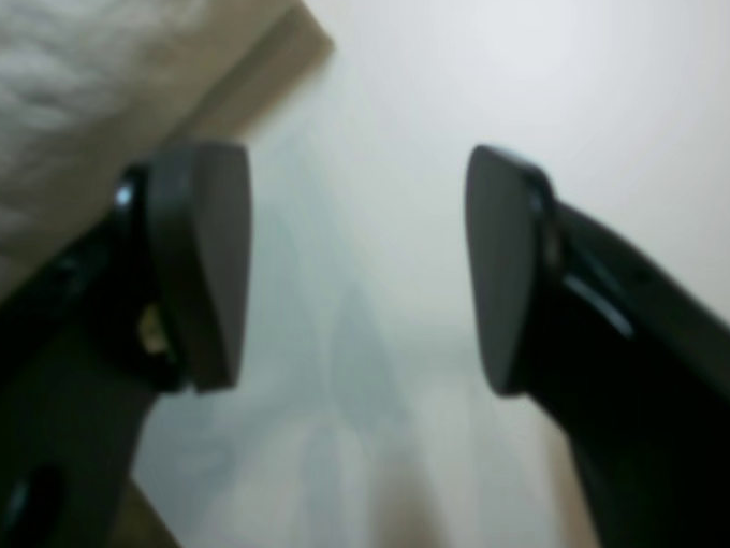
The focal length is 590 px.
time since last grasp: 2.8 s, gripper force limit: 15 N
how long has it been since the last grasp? It has been 2.8 s since the last grasp.
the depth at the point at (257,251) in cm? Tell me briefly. Roughly 21.6 centimeters.
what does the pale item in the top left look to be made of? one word Fabric
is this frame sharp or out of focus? The frame is out of focus, with soft edges throughout.
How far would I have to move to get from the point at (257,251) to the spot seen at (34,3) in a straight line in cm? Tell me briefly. Just about 13.9 centimeters.
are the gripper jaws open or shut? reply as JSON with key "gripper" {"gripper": "open"}
